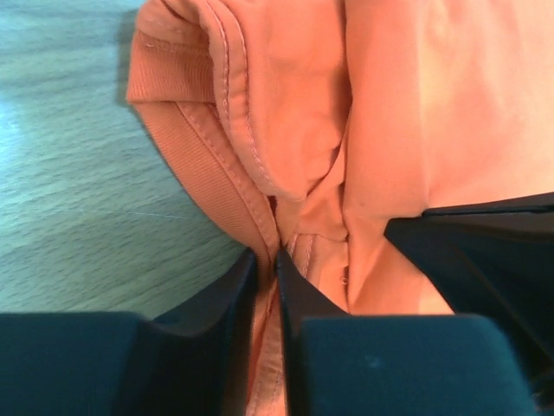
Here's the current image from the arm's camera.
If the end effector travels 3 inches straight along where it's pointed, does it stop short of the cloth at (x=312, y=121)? no
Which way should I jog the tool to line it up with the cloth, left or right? right
